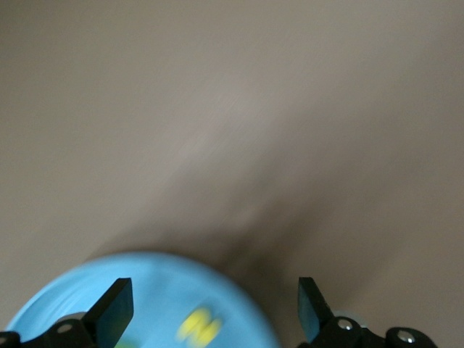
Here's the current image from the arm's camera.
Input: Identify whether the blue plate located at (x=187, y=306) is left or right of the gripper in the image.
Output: Left
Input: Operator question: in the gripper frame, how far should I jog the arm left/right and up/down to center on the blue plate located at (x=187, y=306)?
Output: 23mm to the left / 34mm down
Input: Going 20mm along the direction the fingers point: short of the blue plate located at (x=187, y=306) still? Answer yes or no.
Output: Yes
